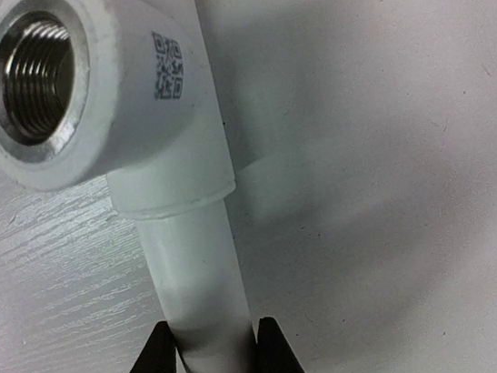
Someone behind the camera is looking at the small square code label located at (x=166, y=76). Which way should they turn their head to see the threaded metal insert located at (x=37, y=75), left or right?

left

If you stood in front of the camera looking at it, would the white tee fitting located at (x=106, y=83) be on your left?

no

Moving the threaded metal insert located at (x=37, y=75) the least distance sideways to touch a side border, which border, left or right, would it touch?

left

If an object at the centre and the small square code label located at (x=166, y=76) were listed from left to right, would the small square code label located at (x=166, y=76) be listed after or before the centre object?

before

